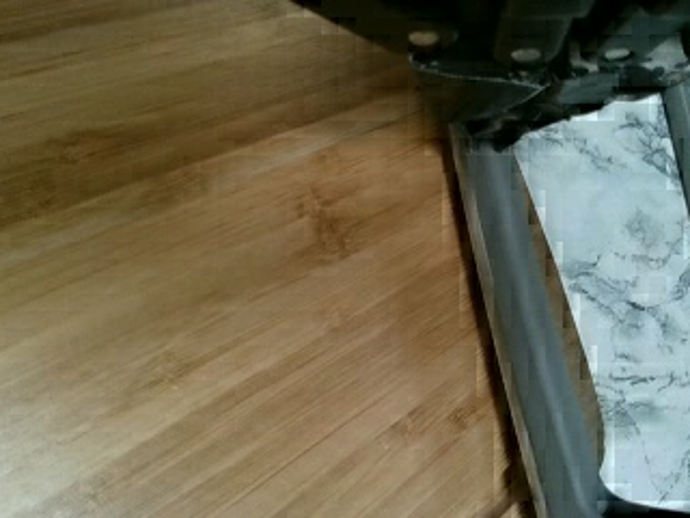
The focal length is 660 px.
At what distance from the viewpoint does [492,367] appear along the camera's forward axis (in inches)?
7.60

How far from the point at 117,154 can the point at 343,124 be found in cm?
6.2

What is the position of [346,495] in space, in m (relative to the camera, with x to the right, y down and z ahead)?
(0.000, 0.057, 0.162)

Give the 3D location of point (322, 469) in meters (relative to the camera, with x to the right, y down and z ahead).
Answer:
(-0.005, 0.050, 0.160)

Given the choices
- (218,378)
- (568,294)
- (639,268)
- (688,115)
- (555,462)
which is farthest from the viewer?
(688,115)

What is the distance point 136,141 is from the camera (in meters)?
0.152

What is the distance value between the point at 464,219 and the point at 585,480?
0.080 m

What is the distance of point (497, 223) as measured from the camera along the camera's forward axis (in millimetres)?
185

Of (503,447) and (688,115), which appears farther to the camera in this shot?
(688,115)

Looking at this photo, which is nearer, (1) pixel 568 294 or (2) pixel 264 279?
(2) pixel 264 279

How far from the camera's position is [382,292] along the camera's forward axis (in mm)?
179

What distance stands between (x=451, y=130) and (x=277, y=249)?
0.070 meters

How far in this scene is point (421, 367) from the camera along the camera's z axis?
181 millimetres

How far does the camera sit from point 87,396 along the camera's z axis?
0.137m

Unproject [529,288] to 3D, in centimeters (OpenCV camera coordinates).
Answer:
(5.1, 0.8, 18.3)

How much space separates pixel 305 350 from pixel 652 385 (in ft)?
0.543

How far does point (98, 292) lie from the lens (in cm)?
14.1

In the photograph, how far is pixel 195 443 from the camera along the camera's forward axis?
146 millimetres

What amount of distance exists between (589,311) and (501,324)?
83 millimetres

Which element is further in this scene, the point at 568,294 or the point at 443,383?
the point at 568,294

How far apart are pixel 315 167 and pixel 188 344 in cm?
5.7

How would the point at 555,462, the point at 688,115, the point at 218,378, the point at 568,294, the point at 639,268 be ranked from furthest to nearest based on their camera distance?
the point at 688,115, the point at 639,268, the point at 568,294, the point at 555,462, the point at 218,378

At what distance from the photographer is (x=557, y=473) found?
175 millimetres
